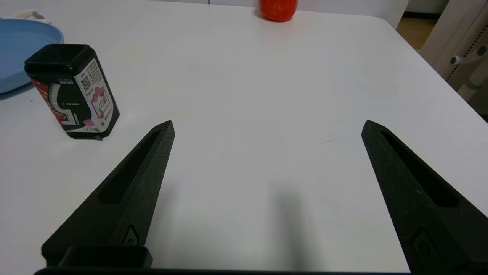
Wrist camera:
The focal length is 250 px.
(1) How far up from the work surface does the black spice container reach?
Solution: around 82 mm
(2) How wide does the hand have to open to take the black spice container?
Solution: around 54 mm
